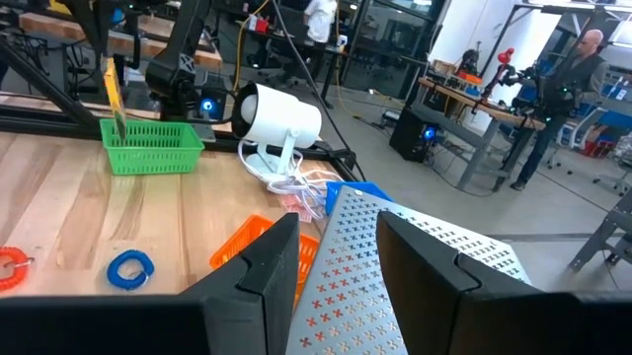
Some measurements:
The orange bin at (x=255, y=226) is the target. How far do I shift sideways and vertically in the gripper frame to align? 0.090 m to the left, then 0.158 m down
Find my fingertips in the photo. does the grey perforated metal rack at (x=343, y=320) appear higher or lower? lower
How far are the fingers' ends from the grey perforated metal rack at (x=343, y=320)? 0.153 m
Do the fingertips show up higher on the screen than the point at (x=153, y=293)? yes
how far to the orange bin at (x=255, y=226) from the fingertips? 0.337 m
